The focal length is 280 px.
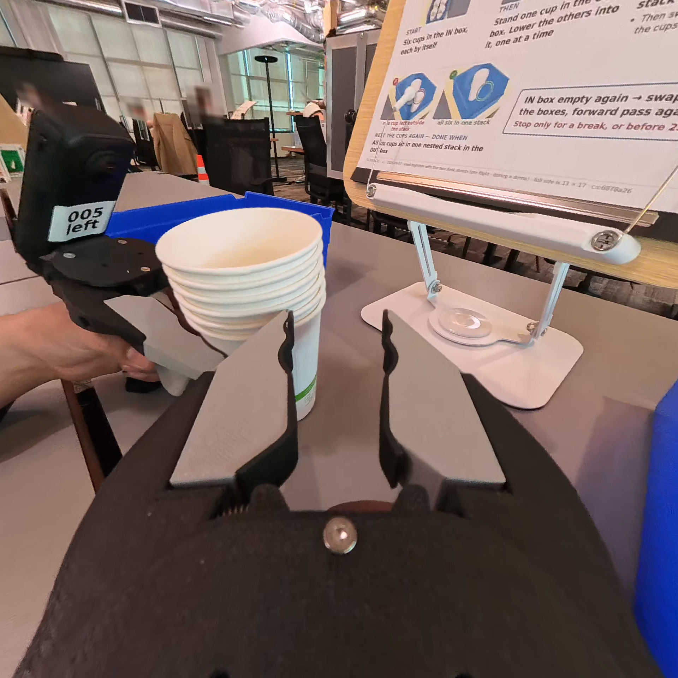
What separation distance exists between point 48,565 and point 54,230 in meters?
0.198

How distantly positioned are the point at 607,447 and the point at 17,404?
0.499m

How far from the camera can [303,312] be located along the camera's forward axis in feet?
0.536

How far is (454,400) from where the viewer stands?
0.082 metres

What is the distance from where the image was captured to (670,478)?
0.173m

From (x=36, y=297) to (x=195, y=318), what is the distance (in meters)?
0.436

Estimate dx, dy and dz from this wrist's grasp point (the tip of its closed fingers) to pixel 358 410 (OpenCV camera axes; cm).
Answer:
(1.8, 7.8, 9.9)

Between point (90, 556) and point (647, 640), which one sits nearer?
point (90, 556)

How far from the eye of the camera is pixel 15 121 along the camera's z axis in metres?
1.163

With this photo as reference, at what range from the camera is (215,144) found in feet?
6.275

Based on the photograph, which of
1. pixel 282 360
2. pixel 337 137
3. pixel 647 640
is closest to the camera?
pixel 282 360

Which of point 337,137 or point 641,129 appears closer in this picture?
point 641,129

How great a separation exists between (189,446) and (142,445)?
0.037 ft

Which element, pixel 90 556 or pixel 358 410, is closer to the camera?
pixel 90 556

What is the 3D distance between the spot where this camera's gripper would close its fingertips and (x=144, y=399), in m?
0.216

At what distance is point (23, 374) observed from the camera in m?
0.215

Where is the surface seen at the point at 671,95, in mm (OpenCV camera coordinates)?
(183, -134, 156)

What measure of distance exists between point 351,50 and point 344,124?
0.470ft

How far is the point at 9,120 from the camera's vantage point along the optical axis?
1.156 m

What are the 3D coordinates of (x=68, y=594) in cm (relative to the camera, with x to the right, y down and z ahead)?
(-4.3, 4.1, 4.6)

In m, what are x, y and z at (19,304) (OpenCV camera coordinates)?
(-0.436, -0.047, 0.389)

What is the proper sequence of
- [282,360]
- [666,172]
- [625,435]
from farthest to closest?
[625,435] → [666,172] → [282,360]

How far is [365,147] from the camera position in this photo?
304 millimetres

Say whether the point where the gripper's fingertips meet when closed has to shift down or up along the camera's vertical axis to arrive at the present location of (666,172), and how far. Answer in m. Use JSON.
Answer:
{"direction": "up", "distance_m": 0.078}

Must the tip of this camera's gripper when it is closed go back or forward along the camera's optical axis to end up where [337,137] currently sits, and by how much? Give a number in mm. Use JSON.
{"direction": "forward", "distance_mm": 652}

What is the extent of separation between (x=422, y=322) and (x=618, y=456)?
212mm

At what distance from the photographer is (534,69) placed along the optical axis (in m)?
0.198
